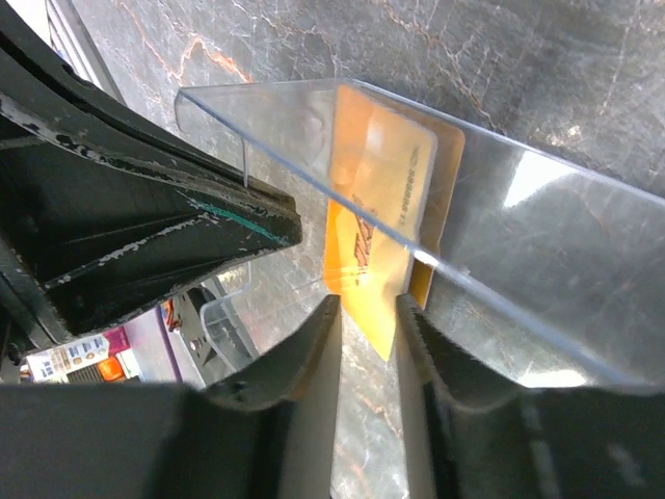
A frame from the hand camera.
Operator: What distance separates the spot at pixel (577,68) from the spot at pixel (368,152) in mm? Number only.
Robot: 68
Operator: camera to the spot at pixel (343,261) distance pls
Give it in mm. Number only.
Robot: 186
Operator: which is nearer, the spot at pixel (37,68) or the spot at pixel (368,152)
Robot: spot at pixel (37,68)
